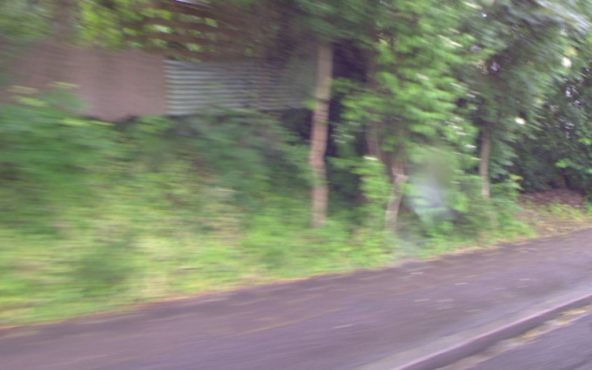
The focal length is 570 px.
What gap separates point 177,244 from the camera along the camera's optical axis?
260 inches

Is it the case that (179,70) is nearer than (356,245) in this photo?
No

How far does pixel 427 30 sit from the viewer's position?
673 cm

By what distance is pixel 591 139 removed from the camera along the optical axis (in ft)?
41.8

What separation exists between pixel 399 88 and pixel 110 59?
4264 mm

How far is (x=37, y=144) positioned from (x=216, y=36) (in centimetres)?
442

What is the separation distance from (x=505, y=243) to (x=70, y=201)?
6030 mm

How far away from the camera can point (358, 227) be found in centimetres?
774

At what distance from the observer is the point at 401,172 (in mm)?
8084

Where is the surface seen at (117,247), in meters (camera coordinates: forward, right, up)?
(6.35, -1.87, -0.63)

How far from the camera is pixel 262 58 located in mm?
9001

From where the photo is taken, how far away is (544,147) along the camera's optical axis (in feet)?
45.6

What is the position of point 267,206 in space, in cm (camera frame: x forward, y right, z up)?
(799, -38, -28)

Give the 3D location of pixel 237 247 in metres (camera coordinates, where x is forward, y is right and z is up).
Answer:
(6.90, -0.68, -0.70)

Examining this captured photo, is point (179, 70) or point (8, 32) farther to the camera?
point (179, 70)

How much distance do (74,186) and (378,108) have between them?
12.2 feet

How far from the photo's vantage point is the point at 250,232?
23.6 ft

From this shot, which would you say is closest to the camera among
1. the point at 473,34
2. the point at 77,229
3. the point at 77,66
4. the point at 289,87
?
the point at 77,229

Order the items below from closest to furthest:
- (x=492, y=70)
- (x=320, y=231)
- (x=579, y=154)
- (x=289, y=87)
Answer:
(x=320, y=231) → (x=492, y=70) → (x=289, y=87) → (x=579, y=154)

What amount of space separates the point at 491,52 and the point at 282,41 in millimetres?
3314

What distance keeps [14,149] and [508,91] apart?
692cm

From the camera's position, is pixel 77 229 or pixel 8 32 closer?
pixel 77 229

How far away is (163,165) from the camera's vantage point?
8505 mm
